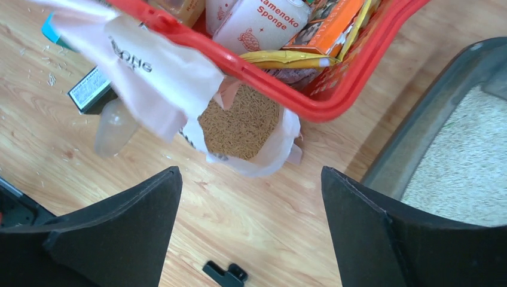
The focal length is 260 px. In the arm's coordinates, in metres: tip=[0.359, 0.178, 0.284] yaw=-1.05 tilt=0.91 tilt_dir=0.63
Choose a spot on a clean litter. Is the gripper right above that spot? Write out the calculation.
Clean litter: at (466, 173)
Going straight down, the gripper lands at: (271, 157)
Gap right in the image ≈ 0.278 m
Gap up in the image ≈ -0.024 m
Image right, in the arm's axes = (cos(yaw), sin(yaw)) = (cos(-1.05), sin(-1.05)) = (0.498, -0.867)
Image up, in the arm's axes = (-sin(yaw), cos(yaw)) = (0.867, 0.498)
Move = gap right * image right + gap up * image up = 0.278 * (0.498, -0.867) + (-0.024) * (0.867, 0.498) = (0.118, -0.253) m
Target = tip + move = (0.359, 0.178) + (0.118, -0.253) = (0.477, -0.075) m
Length of the move = sqrt(0.118^2 + (-0.253)^2) = 0.279 m
Lined up (within 0.02 m)? 0.279 >= 0.02, so no
